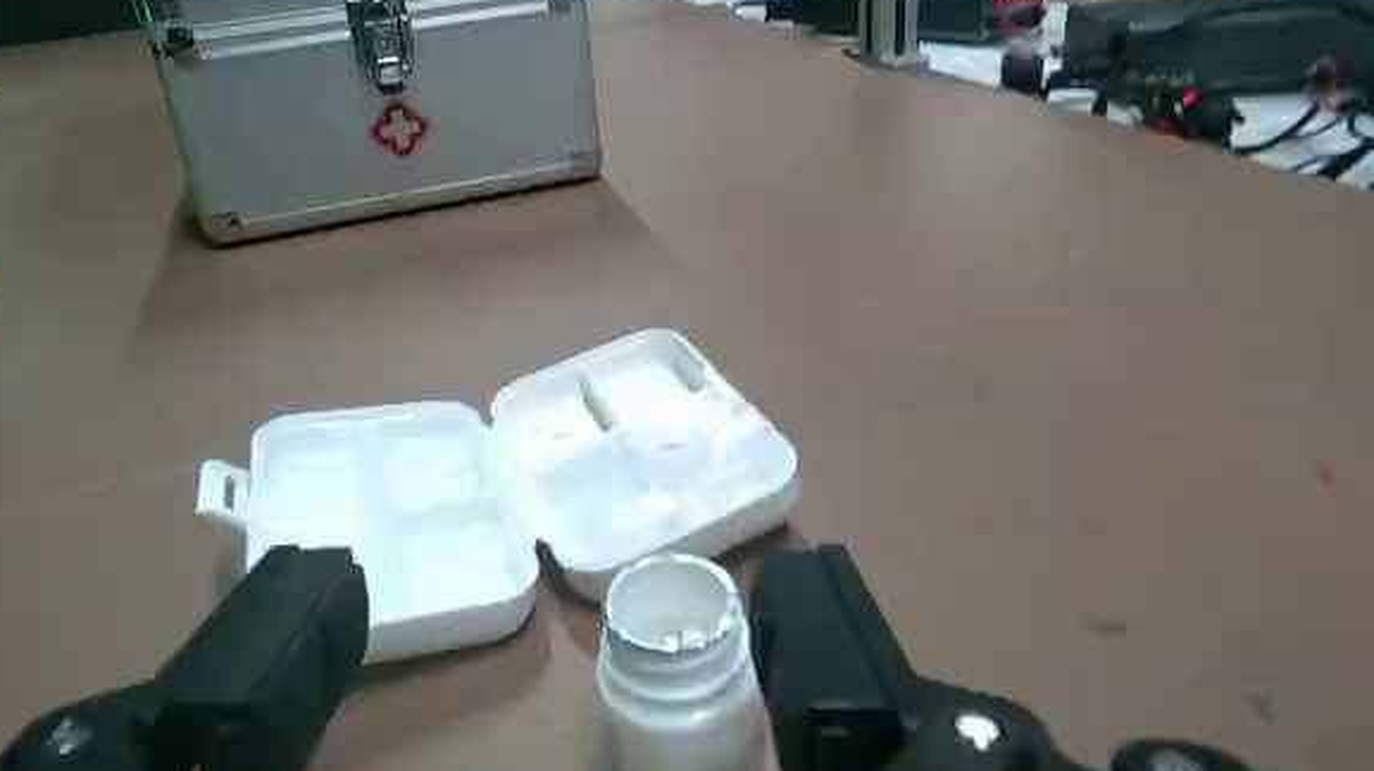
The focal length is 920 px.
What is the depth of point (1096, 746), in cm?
20.1
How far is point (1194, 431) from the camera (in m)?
0.301
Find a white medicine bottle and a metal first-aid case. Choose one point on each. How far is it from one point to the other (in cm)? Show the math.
White medicine bottle: pixel (677, 684), depth ≈ 16.9 cm
Metal first-aid case: pixel (403, 67), depth ≈ 53.1 cm
Difference across the image ≈ 23.9 cm
Depth difference = 53.1 − 16.9 = 36.2 cm
Straight-line distance = √(difference across the image² + depth difference²) = √(23.9² + 36.2²) = 43.4 cm
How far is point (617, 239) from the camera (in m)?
0.508
